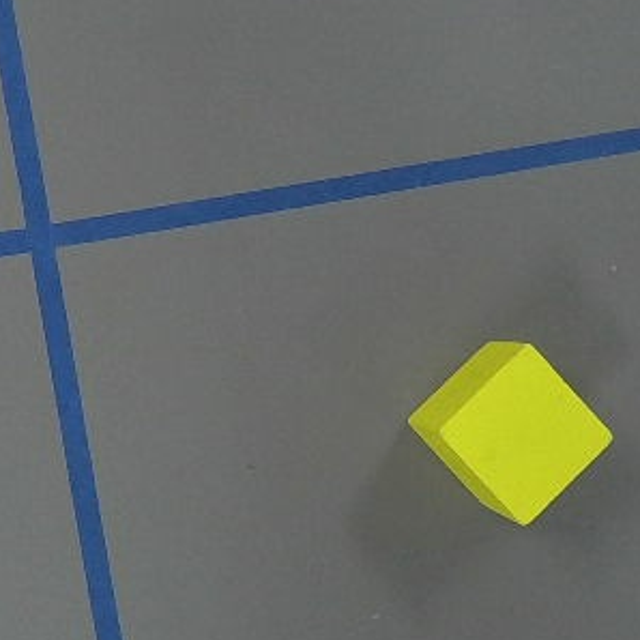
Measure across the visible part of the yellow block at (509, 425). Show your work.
Actual size: about 6.2 cm
Opposite edges: (458, 372), (566, 486)
Apparent size = sqrt((566 - 458)^2 + (486 - 372)^2) = 157 px
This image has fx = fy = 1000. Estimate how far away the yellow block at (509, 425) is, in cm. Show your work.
Depth = focal length * actual size / apparent size = 1000 * 6.2 / 157 = 39.5 cm
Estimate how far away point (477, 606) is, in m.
0.42
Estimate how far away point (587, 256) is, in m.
0.43
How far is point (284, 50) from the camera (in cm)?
42.2
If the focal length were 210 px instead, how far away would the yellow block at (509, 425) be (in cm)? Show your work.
Depth = focal length * actual size / apparent size = 210 * 6.2 / 157 = 8.3 cm
